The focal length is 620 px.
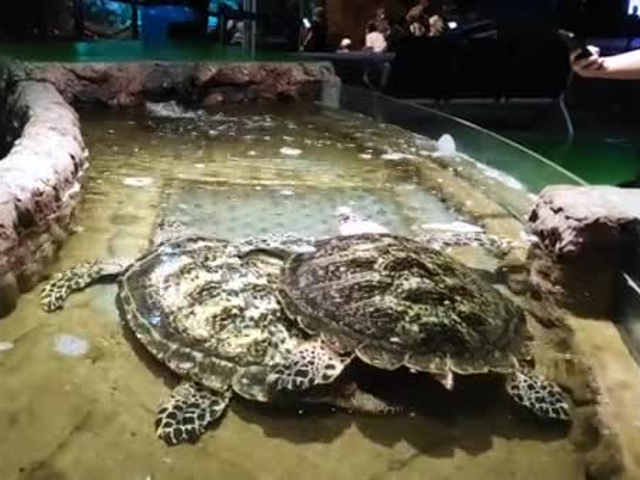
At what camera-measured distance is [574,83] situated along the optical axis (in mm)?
7537

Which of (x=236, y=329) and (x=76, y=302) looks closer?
(x=236, y=329)

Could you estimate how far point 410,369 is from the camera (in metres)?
2.10

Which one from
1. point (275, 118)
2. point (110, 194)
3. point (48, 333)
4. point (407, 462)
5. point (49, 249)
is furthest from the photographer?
point (275, 118)

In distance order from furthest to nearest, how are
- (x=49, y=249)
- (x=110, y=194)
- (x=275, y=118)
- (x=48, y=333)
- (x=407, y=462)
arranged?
(x=275, y=118) > (x=110, y=194) > (x=49, y=249) > (x=48, y=333) > (x=407, y=462)

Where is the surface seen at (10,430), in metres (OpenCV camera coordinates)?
(-0.97, 0.60, 1.90)

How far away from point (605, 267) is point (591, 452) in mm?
1109

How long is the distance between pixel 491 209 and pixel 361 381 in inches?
92.2

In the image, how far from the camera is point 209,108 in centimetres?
714

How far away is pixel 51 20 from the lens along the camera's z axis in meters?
10.9

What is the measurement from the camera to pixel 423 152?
5.67 metres

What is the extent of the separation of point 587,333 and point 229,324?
1572 millimetres

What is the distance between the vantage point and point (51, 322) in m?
2.53

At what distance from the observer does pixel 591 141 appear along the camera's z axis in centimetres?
729

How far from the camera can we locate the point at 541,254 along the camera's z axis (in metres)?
3.12

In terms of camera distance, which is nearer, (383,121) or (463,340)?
(463,340)

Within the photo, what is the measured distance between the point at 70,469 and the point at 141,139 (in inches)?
166

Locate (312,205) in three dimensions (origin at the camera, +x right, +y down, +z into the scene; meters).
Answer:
(-0.05, -0.23, 4.13)

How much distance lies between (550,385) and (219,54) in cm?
714

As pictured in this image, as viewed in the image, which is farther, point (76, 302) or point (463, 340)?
point (76, 302)

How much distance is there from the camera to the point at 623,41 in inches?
219

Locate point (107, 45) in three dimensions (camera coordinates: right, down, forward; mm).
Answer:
(-3101, -2835, 8919)

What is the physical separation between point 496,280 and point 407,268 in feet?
3.16
